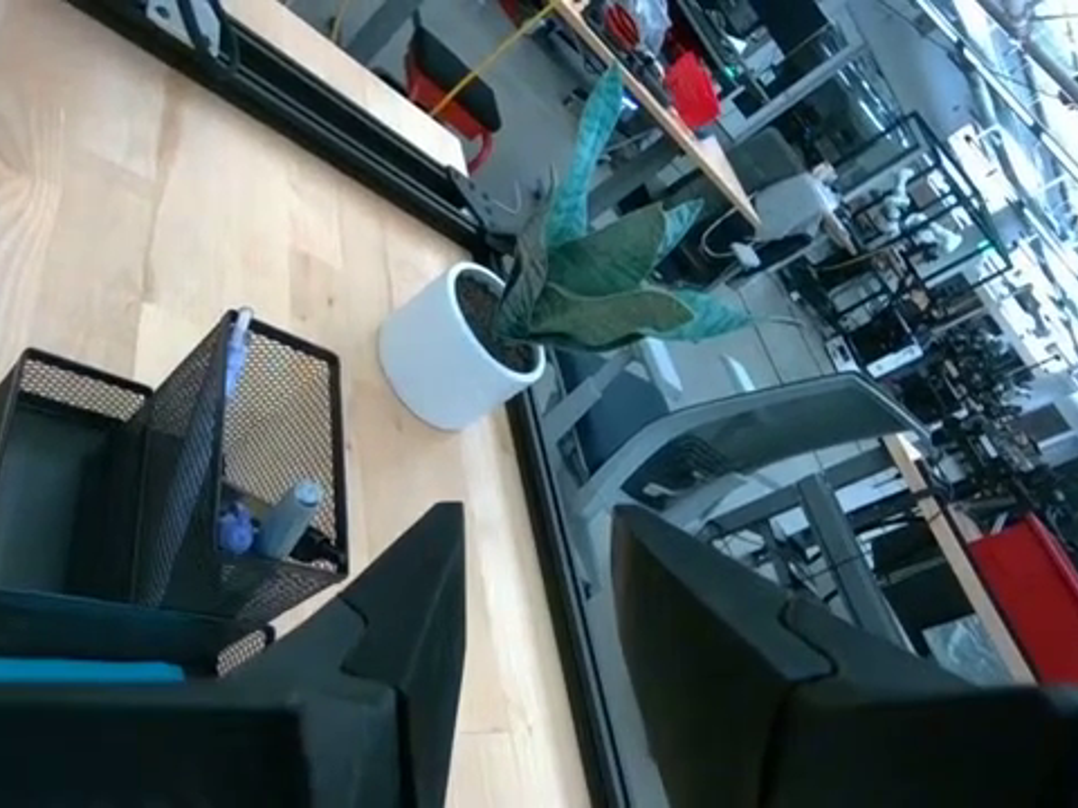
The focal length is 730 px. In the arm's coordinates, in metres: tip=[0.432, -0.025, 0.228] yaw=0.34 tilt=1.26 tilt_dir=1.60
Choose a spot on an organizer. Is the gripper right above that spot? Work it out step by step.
Organizer: pixel (117, 458)
Spot straight below the gripper: below the picture
Offset right in the picture ≈ -0.015 m
Offset up in the picture ≈ 0.137 m
Picture right, in the arm's axes = (cos(yaw), sin(yaw)) = (cos(0.34), sin(0.34)) = (0.943, 0.333)
Picture up, in the arm's axes = (-sin(yaw), cos(yaw)) = (-0.333, 0.943)
Move = offset right × picture right + offset up × picture up = -0.015 × (0.943, 0.333) + 0.137 × (-0.333, 0.943) = (-0.060, 0.124) m
New position = tip + move = (0.432, -0.025) + (-0.060, 0.124) = (0.372, 0.099) m
Distance to move = √((-0.060)² + 0.124²) = 0.138 m
Lined up (within 0.02 m)? 0.138 ≥ 0.02, so no
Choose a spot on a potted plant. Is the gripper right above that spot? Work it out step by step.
Potted plant: pixel (582, 299)
Spot straight below the gripper: below the picture
Offset right in the picture ≈ 0.147 m
Offset up in the picture ≈ 0.264 m
Picture right, in the arm's axes = (cos(yaw), sin(yaw)) = (cos(0.34), sin(0.34)) = (0.943, 0.333)
Picture up, in the arm's axes = (-sin(yaw), cos(yaw)) = (-0.333, 0.943)
Move = offset right × picture right + offset up × picture up = 0.147 × (0.943, 0.333) + 0.264 × (-0.333, 0.943) = (0.051, 0.298) m
New position = tip + move = (0.432, -0.025) + (0.051, 0.298) = (0.483, 0.273) m
Distance to move = √(0.051² + 0.298²) = 0.302 m
Lined up (within 0.02 m)? 0.302 ≥ 0.02, so no
